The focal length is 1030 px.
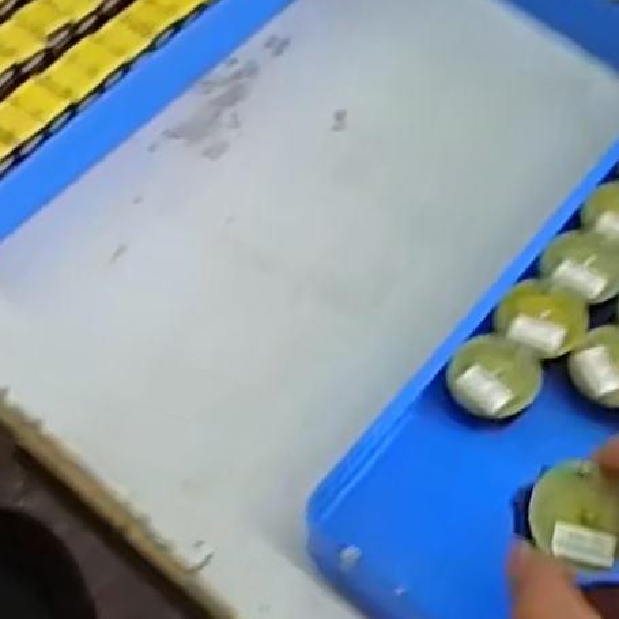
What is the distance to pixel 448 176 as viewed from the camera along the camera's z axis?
0.539 metres

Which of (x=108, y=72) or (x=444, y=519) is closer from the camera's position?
(x=444, y=519)

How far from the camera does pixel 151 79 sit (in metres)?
0.517

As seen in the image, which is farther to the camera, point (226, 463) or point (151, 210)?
point (151, 210)

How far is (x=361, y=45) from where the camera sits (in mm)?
575

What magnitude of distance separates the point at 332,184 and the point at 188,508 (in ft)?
0.621

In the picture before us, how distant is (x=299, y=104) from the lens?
1.811ft

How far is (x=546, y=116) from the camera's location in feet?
1.845

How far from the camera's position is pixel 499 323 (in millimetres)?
456

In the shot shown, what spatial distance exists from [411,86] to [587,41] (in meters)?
0.095

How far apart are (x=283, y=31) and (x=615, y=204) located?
20.2 centimetres

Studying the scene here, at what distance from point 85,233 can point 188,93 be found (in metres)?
0.102

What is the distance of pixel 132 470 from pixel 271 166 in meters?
0.180

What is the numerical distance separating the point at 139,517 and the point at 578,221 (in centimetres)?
24.1

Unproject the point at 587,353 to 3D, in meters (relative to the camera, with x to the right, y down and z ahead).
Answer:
(0.115, 0.019, 0.452)

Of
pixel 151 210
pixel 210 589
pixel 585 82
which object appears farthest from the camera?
pixel 585 82

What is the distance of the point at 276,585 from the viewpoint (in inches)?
16.22

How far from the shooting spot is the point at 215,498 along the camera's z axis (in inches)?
16.93

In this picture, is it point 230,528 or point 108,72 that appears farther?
point 108,72

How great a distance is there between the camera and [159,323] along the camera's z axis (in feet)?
1.556

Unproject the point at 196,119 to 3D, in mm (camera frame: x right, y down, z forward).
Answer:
(-60, -100, 538)

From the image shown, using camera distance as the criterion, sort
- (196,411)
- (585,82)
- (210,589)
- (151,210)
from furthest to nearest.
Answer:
(585,82)
(151,210)
(196,411)
(210,589)

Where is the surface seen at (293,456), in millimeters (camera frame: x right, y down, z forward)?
(-8, 63, 443)
